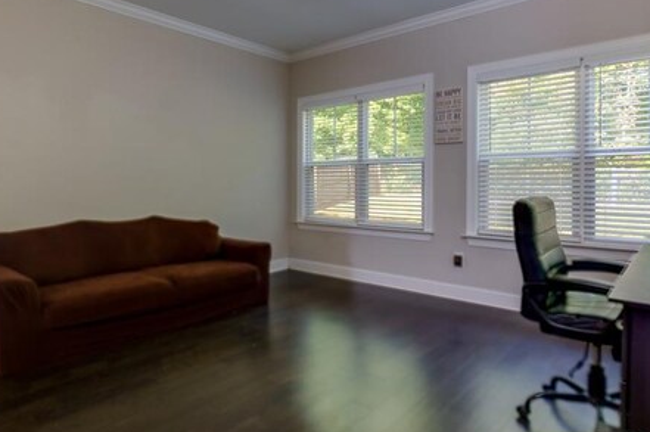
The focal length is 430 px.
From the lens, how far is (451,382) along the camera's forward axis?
2523mm

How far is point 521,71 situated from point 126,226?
367cm

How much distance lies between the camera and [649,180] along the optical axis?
3.39 meters

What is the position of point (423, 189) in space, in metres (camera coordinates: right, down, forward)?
(0.97, -0.27, 4.47)

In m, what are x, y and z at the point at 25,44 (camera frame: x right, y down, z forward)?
(-2.33, -1.33, 3.18)

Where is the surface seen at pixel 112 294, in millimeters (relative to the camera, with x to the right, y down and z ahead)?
(-1463, 536, 2842)

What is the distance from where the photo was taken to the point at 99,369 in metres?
2.55

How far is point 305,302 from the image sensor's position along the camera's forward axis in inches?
161

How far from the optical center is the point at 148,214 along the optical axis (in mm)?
4064

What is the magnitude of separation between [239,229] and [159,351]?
228cm

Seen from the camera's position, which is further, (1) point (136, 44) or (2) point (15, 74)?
(1) point (136, 44)

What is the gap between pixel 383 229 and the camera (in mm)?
4773

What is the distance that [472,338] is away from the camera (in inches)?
128

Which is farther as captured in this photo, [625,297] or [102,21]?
[102,21]

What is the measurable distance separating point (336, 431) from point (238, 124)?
372 cm

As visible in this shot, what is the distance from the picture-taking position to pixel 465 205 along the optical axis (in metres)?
4.20

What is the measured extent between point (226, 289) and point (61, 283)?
4.12 feet

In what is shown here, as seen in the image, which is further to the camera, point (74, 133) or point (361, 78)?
point (361, 78)

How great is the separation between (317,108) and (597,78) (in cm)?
284

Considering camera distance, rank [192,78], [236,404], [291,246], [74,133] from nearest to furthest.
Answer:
1. [236,404]
2. [74,133]
3. [192,78]
4. [291,246]

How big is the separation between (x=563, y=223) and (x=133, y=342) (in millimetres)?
3507

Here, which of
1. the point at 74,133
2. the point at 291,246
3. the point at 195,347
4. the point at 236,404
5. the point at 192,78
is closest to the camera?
the point at 236,404

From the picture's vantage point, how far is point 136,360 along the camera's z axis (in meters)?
2.69
